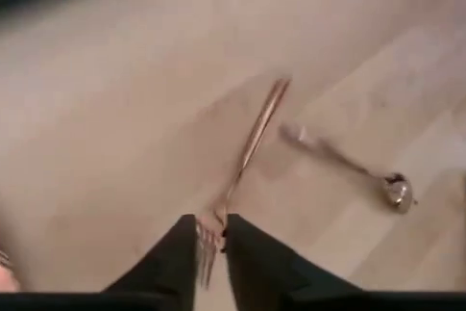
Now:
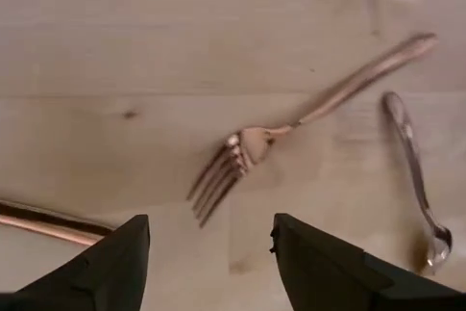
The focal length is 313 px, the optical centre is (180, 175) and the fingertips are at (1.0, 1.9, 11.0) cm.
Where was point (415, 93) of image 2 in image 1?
[301, 113]
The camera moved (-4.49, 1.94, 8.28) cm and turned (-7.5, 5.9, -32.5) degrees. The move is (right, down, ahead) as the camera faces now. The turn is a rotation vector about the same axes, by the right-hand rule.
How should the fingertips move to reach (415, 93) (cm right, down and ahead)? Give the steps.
Same point in image 1: (301, 113)
Lens distortion: small
Without the rotation = (301, 113) rotated by (7.5, -5.9, 32.5) degrees = (294, 140)
Shift in x = 294 − 415 = -121 px
Pixels from centre = 294 − 180 = 114 px
Depth = (focal length × move right − pixels from centre × move ahead) / shift = (313 × (-4.49) − 114 × 8.28) / (-121) = (-1405.37 − 943.92) / (-121) = -2349.29 / (-121) = 19.4 cm
Right of the camera ≈ 14.8 cm
Down from the camera ≈ -5.1 cm
Offset = (right, down, depth) − fingertips = (14.8, -5.1, 19.4) − (1.0, 1.9, 11.0) = (13.8, -7.0, 8.4) cm
If I closed now, would that point be between the fingertips? no
